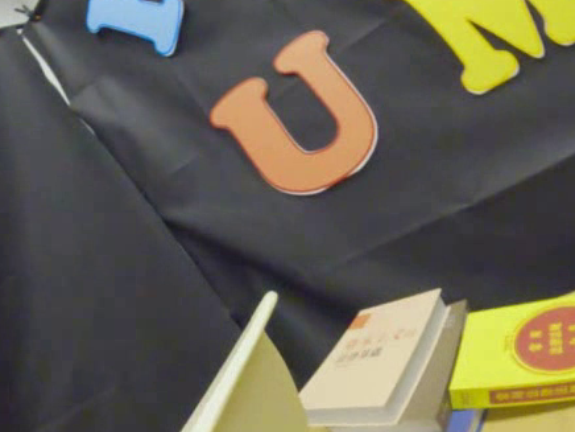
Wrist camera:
(1) Tell me the distance from the camera to the spot at (79, 374).
Solution: Around 75.1 cm.
(2) Tell me the distance from the camera to the spot at (21, 279).
Solution: Around 74.3 cm.
(3) Tell me the distance from the camera to the spot at (334, 163).
Solution: Around 86.2 cm.
(4) Tell me the distance from the camera to the spot at (215, 115).
Solution: Around 93.0 cm.
(5) Tell me the distance from the camera to the spot at (98, 308).
Solution: Around 83.2 cm.
(6) Tell me the distance from the camera to the spot at (77, 61).
Solution: Around 99.5 cm.
(7) So how far is the spot at (408, 219) from the spot at (215, 115)?
Solution: Straight line: 48.5 cm.
(8) Depth to the spot at (408, 219), please.
Solution: Looks like 83.3 cm.
